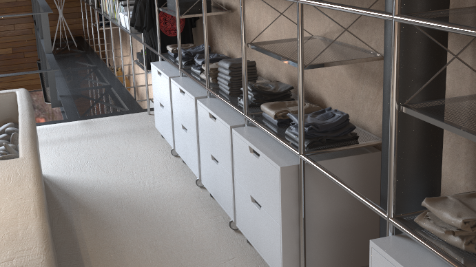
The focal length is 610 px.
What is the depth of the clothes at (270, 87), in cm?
297.7
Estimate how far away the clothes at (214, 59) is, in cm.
371.7
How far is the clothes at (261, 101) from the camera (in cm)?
300.0
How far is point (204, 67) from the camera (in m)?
3.696
